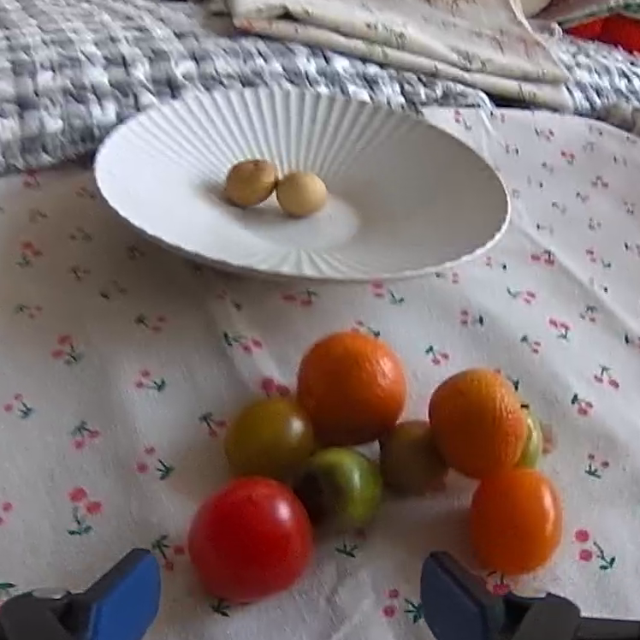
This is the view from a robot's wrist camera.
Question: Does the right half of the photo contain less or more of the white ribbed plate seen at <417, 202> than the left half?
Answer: more

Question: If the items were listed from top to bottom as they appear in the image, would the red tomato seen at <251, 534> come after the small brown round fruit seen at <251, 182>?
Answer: yes

